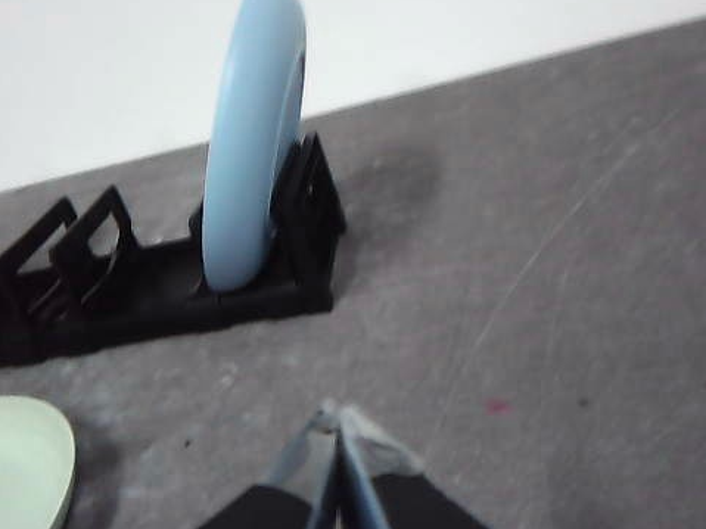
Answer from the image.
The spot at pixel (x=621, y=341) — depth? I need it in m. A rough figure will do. It's roughly 0.32 m from the lens.
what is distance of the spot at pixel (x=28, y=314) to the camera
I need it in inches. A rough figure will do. It's about 18 in away.
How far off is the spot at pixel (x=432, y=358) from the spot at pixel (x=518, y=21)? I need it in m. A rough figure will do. About 0.48 m.
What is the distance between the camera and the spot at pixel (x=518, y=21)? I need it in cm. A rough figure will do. Depth: 70 cm.
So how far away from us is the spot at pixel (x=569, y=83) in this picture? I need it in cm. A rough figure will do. Roughly 63 cm from the viewpoint.
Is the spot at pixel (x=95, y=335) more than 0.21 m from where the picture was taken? yes
